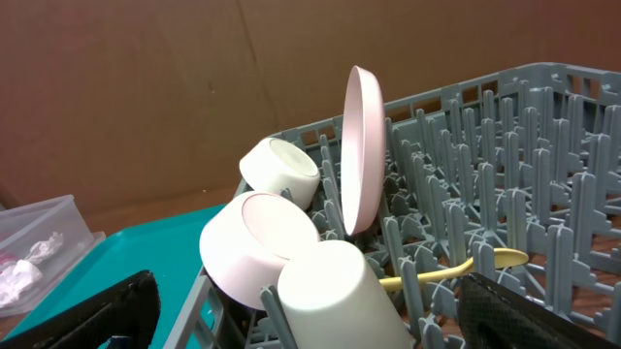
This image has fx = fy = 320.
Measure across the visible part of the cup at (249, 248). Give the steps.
Physical size ≈ 10.8 cm
Edge pixels: (219, 286), (288, 200)
Apparent size = √((288 − 219)² + (286 − 200)²) = 110 px
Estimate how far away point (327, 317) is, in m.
0.170
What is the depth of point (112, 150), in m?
0.695
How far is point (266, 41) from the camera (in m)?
0.553
